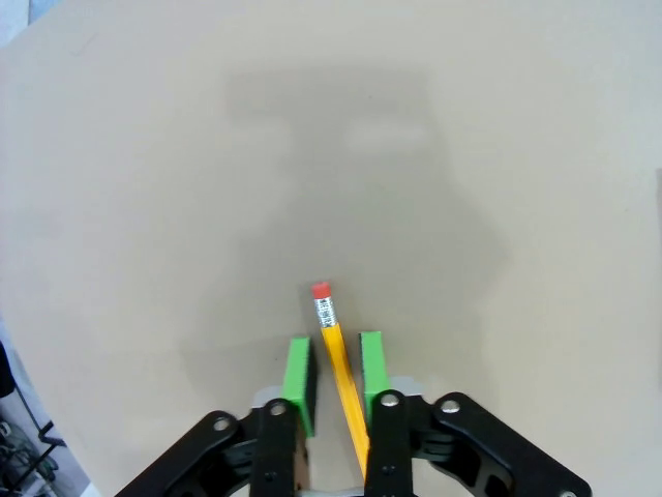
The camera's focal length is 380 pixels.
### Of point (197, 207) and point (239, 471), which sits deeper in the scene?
point (197, 207)

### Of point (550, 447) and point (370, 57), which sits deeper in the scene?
point (550, 447)

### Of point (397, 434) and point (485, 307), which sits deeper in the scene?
point (485, 307)

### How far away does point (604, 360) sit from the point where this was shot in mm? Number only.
158

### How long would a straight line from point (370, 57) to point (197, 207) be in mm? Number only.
92

